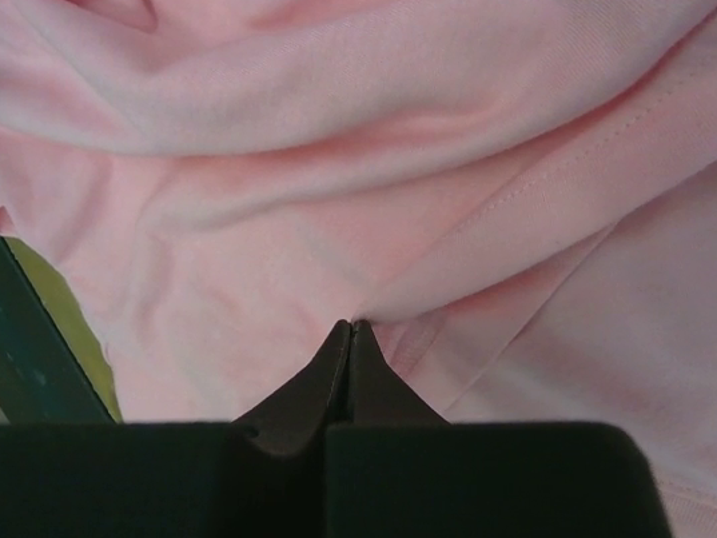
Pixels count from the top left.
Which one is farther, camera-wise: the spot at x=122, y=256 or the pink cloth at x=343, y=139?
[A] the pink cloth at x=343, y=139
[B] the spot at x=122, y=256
[B] the spot at x=122, y=256

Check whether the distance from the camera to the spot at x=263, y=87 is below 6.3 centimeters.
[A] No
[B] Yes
[A] No

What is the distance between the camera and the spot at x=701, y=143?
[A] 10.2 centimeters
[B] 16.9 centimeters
[A] 10.2 centimeters

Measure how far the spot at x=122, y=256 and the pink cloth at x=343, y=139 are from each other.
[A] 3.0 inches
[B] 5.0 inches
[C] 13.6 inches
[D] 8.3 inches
[B] 5.0 inches

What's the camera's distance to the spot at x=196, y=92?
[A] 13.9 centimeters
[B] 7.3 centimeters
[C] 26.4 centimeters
[A] 13.9 centimeters

